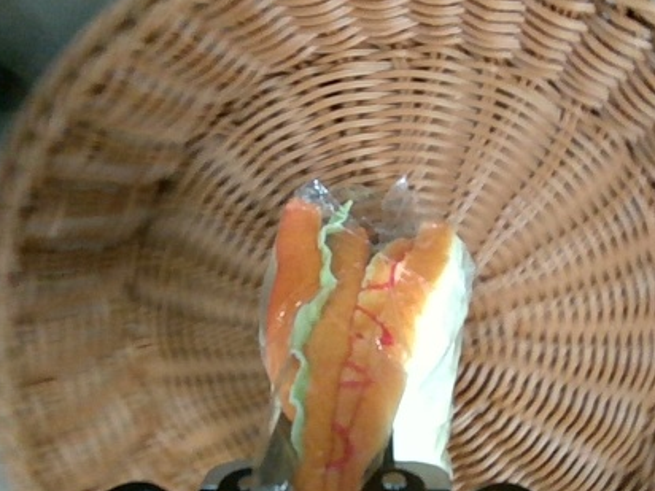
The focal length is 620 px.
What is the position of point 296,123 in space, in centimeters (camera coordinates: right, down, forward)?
(-1.1, -4.5, 23.0)

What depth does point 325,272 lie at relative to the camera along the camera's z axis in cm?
14.9

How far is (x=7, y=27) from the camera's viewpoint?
25.3 cm

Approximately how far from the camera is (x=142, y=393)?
0.855 feet

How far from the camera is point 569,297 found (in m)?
0.225

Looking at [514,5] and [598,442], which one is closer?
[514,5]

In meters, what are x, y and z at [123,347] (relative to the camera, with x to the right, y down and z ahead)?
(-0.081, 0.041, 0.255)

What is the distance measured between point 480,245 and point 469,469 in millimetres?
93

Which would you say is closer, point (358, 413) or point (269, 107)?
point (358, 413)

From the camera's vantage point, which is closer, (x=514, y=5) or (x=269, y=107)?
(x=514, y=5)

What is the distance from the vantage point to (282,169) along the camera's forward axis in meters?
0.235

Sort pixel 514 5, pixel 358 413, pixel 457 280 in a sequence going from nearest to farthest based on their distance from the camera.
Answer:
1. pixel 358 413
2. pixel 457 280
3. pixel 514 5

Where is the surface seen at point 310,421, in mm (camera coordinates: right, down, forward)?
(-3, 35, 125)

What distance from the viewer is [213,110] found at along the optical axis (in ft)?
0.760

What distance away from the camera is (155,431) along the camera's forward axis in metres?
0.262

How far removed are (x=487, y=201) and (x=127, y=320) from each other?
0.149 metres

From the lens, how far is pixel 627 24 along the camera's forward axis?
0.575 ft

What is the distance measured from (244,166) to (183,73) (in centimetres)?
4.0

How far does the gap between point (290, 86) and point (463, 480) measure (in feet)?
0.557

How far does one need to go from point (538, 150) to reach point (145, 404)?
0.610ft

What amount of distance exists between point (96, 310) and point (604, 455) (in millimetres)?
207

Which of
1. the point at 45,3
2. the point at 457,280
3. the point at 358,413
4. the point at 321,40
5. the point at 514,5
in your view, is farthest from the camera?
the point at 45,3

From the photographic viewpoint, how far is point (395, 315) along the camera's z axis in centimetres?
14.0
